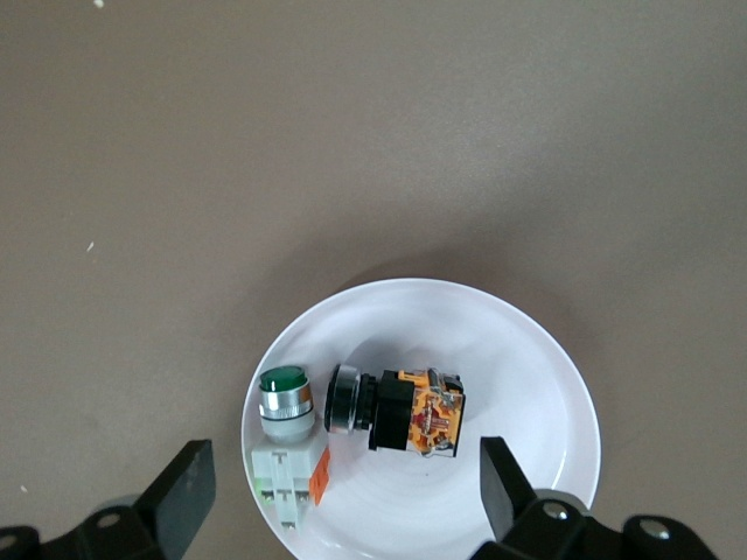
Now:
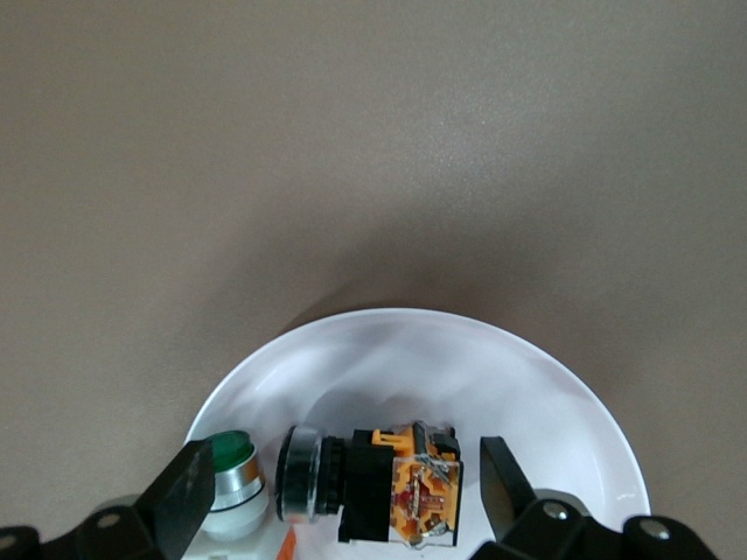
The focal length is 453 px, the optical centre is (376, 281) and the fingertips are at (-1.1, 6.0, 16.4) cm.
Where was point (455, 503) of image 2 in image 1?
[457, 425]
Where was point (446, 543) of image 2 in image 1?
[448, 454]
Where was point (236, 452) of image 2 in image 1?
[294, 379]
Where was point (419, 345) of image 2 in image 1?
[438, 310]
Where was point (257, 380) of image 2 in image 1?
[310, 330]
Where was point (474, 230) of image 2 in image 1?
[486, 225]
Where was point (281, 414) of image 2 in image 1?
[328, 356]
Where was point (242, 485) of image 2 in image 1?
[298, 403]
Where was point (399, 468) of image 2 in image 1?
[418, 396]
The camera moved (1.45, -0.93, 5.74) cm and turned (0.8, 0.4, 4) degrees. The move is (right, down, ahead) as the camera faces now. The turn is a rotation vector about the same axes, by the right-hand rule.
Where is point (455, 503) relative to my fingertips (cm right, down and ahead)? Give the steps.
In image 1: (457, 425)
Lens distortion: small
Without the rotation = (457, 425) rotated by (-0.8, -0.4, -4) degrees = (464, 426)
Disparity in y = 426 - 503 = -77 px
Pixels from centre = 426 - 281 = 145 px
Depth = (focal length · move down - pixels from centre · move ahead) / disparity = (453 · (-0.93) - 145 · 5.74) / (-77) = (-421.29 - 832.3) / (-77) = -1253.59 / (-77) = 16.3 cm
Right of the camera = (x - centre x) · depth / focal length = (455 - 376) · 16.3 / 453 = 2.8 cm
Down from the camera = (y - centre y) · depth / focal length = (503 - 281) · 16.3 / 453 = 8.0 cm
From the fingertips = (right, down, depth) - fingertips = (2.8, 8.0, 16.3) - (-1.1, 6.0, 16.4) = (3.9, 2.0, -0.1) cm
Between the fingers? no
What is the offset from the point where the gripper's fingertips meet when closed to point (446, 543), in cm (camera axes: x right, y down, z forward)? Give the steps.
In image 1: (448, 454)
Lens distortion: small
Without the rotation = (448, 454) rotated by (-0.8, -0.4, -4) degrees = (457, 456)
Disparity in y = 456 - 543 = -87 px
Pixels from centre = 456 - 281 = 175 px
Depth = (focal length · move down - pixels from centre · move ahead) / disparity = (453 · (-0.93) - 175 · 5.74) / (-87) = (-421.29 - 1004.5) / (-87) = -1425.79 / (-87) = 16.4 cm
Right of the camera = (x - centre x) · depth / focal length = (446 - 376) · 16.4 / 453 = 2.5 cm
Down from the camera = (y - centre y) · depth / focal length = (543 - 281) · 16.4 / 453 = 9.5 cm
From the fingertips = (right, down, depth) - fingertips = (2.5, 9.5, 16.4) - (-1.1, 6.0, 16.4) = (3.6, 3.5, 0.0) cm
Between the fingers? no
